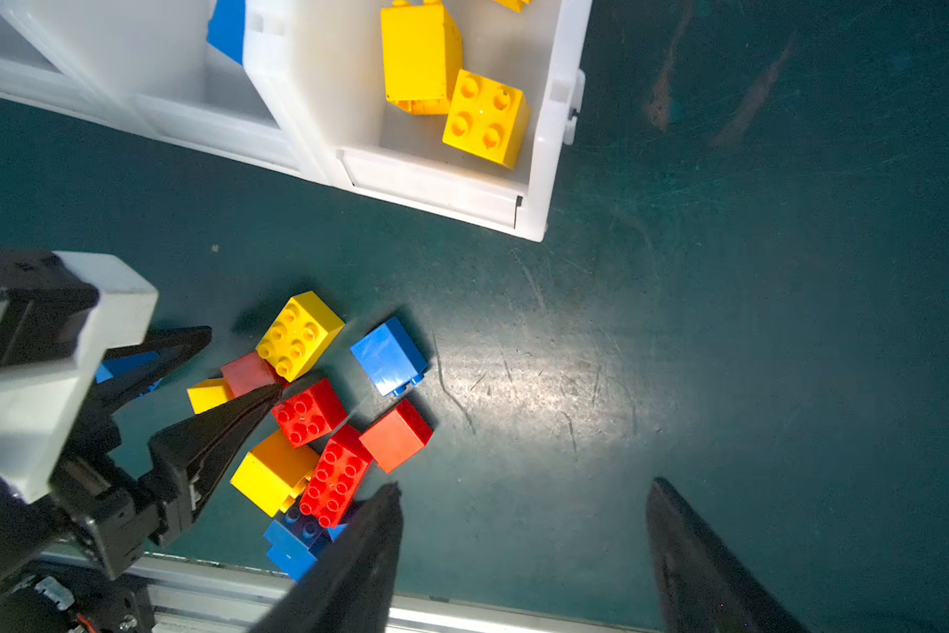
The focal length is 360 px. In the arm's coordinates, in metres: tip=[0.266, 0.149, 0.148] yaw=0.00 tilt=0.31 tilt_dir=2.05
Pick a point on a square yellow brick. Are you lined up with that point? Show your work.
Square yellow brick: pixel (276, 469)
Spot straight below the gripper: (545, 350)
Error right in the picture ≈ -0.182 m
Error up in the picture ≈ -0.081 m
Picture right, in the arm's axes = (cos(yaw), sin(yaw)) = (cos(0.00), sin(0.00)) = (1.000, 0.000)
Picture up, in the arm's axes = (-sin(yaw), cos(yaw)) = (0.000, 1.000)
Move = error right · picture right + error up · picture up = -0.182 · (1.000, 0.000) + (-0.081) · (0.000, 1.000) = (-0.182, -0.081) m
Goal = tip + move = (0.266, 0.149) + (-0.182, -0.081) = (0.084, 0.068) m
Length of the move = √((-0.182)² + (-0.081)²) = 0.199 m
Lined up (within 0.02 m)? 0.199 ≥ 0.02, so no
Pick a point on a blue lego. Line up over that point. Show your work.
Blue lego: pixel (387, 353)
Spot straight below the gripper: (545, 350)
Error right in the picture ≈ -0.102 m
Error up in the picture ≈ -0.002 m
Picture right, in the arm's axes = (cos(yaw), sin(yaw)) = (cos(0.00), sin(0.00)) = (1.000, 0.000)
Picture up, in the arm's axes = (-sin(yaw), cos(yaw)) = (0.000, 1.000)
Move = error right · picture right + error up · picture up = -0.102 · (1.000, 0.000) + (-0.002) · (0.000, 1.000) = (-0.102, -0.002) m
Goal = tip + move = (0.266, 0.149) + (-0.102, -0.002) = (0.164, 0.147) m
Length of the move = √((-0.102)² + (-0.002)²) = 0.102 m
Lined up already (within 0.02 m)? 0.102 ≥ 0.02, so no
